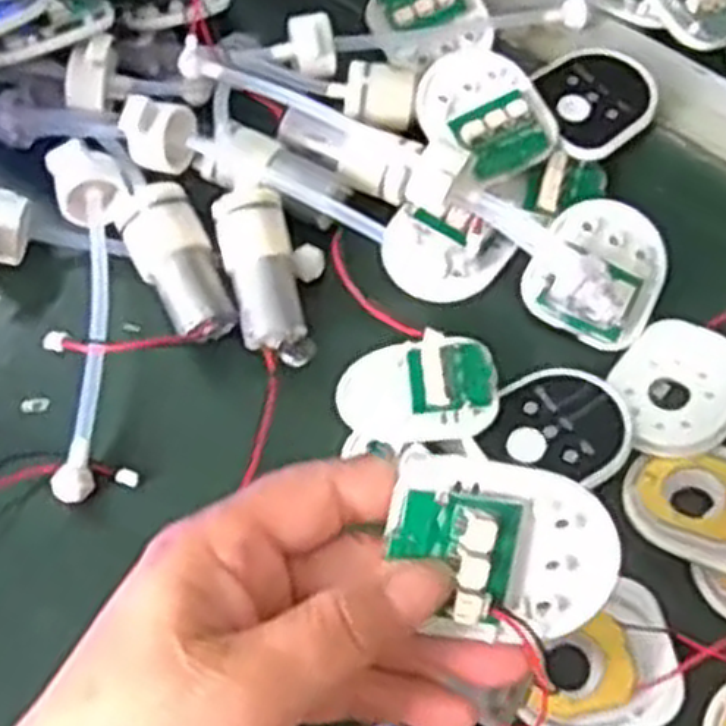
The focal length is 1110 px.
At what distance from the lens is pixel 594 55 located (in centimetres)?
48.2

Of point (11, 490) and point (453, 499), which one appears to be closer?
point (453, 499)

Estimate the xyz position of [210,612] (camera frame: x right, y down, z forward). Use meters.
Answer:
(-0.036, 0.058, 0.263)

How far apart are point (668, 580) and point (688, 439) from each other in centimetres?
5.0

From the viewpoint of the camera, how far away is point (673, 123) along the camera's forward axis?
480mm

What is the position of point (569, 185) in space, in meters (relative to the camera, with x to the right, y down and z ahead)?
(0.085, -0.073, 0.452)

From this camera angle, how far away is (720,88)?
1.599ft

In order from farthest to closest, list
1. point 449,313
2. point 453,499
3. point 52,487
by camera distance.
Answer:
point 449,313 > point 52,487 > point 453,499

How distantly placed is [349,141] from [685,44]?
0.167 meters

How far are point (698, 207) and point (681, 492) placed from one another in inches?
4.99

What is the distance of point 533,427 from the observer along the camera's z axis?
1.323 ft

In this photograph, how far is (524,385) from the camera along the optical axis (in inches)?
16.26

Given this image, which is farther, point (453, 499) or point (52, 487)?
point (52, 487)

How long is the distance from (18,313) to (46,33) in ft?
0.376

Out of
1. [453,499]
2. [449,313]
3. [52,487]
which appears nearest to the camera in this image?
[453,499]

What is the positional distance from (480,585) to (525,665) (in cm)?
3.0

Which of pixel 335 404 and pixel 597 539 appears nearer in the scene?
pixel 597 539

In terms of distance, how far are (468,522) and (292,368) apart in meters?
0.172

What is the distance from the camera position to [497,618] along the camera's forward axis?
28.8cm

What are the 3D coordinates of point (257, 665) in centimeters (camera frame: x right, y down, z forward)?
(-2.4, 6.8, 25.4)

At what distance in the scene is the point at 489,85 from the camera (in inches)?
17.96

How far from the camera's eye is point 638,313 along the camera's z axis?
0.431 m

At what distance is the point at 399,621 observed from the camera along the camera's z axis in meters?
0.272
